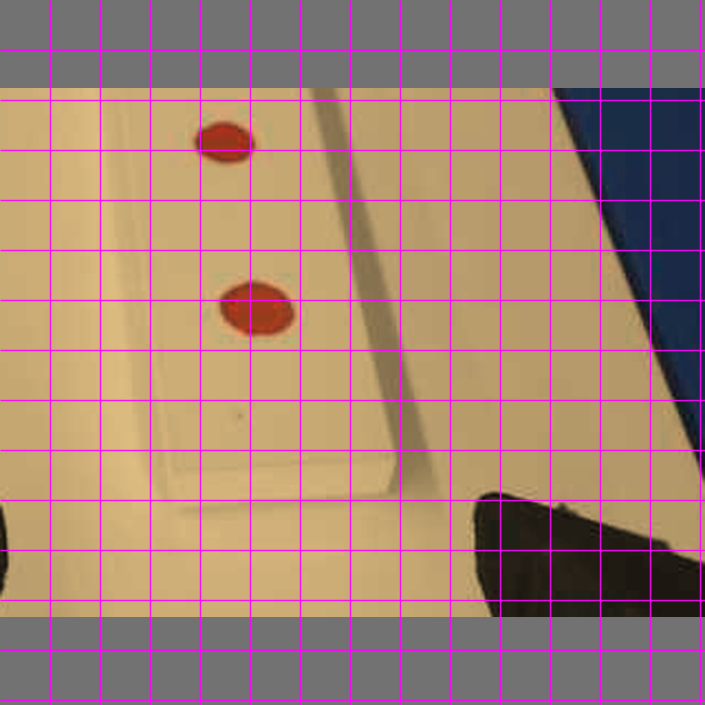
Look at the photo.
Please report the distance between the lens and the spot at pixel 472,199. 0.440 meters
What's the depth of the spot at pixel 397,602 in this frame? 0.345 meters
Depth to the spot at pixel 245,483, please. 0.349 meters
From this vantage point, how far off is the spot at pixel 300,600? 0.342 meters
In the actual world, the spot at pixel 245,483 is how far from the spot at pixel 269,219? 0.083 meters
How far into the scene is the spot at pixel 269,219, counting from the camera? 0.395 meters
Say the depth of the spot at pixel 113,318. 0.392 meters
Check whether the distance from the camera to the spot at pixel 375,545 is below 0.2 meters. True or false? false
